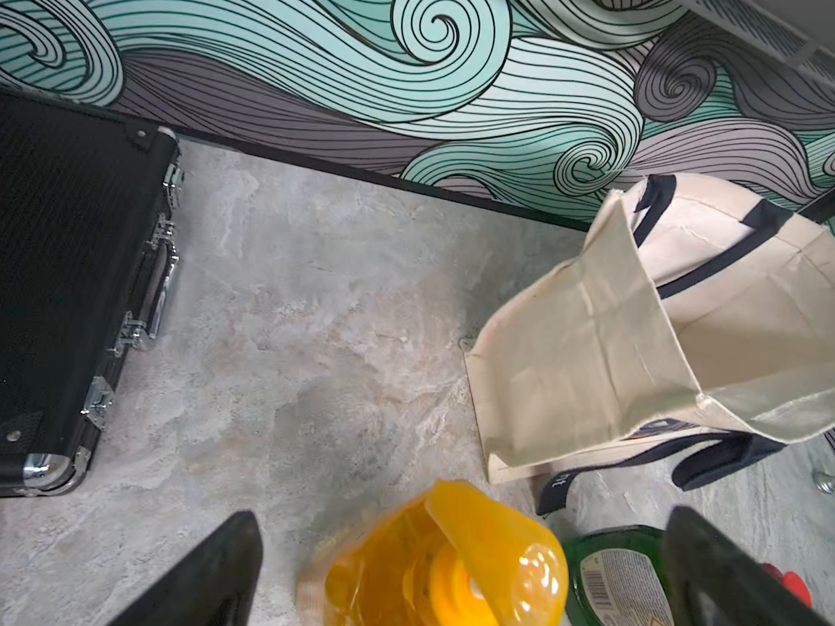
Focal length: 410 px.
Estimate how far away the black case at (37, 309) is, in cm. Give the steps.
Real size ≈ 30.4 cm
Edge pixels: (37, 96), (37, 494)
Size in pixels = 494 - 96 = 398 px
Distance = focal length * real size / size in pixels = 410 * 30.4 / 398 = 31.3 cm
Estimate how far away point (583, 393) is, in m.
0.312
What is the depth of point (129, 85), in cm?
44.0
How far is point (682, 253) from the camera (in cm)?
39.9
